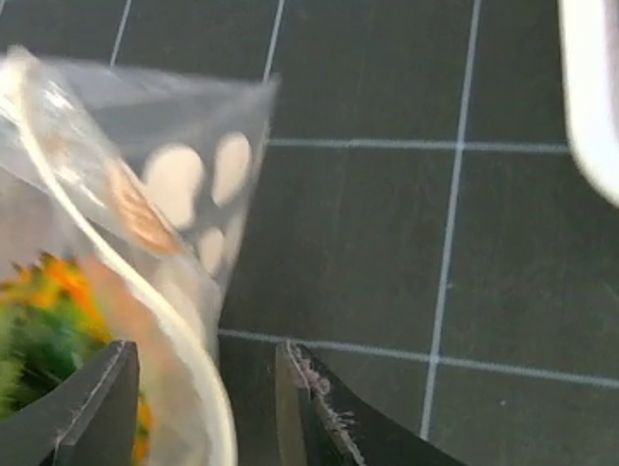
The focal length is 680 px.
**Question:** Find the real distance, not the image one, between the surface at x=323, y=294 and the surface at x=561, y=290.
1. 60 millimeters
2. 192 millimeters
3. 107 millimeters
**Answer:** 3

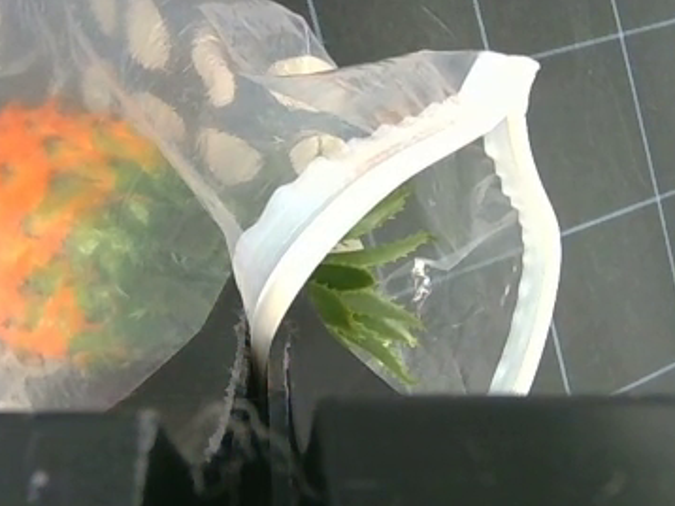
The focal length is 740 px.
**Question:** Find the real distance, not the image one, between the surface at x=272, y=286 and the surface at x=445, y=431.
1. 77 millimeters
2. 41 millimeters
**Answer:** 1

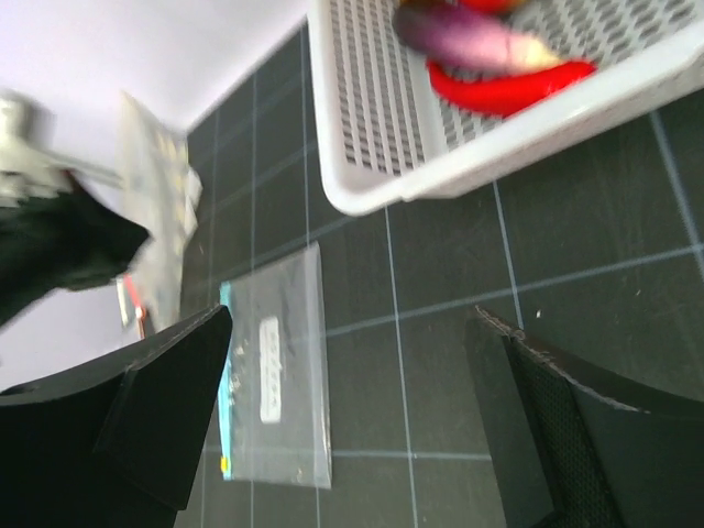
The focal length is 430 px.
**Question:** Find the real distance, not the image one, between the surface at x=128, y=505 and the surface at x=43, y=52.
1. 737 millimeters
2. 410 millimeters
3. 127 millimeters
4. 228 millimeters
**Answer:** 1

